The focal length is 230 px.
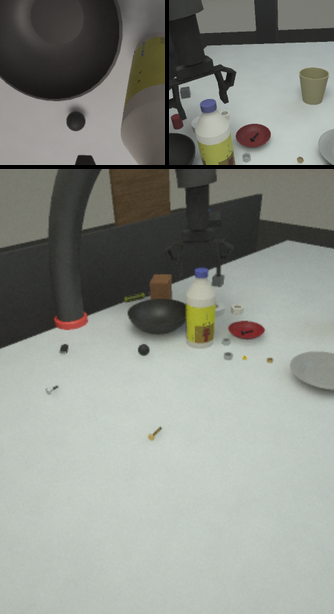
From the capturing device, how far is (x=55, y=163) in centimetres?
42.2

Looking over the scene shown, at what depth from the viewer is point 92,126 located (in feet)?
1.121

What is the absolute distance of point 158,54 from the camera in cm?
19.2

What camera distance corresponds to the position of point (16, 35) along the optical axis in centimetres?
27.5

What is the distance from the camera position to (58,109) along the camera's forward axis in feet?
1.114

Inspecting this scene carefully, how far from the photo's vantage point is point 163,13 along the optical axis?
0.226 m
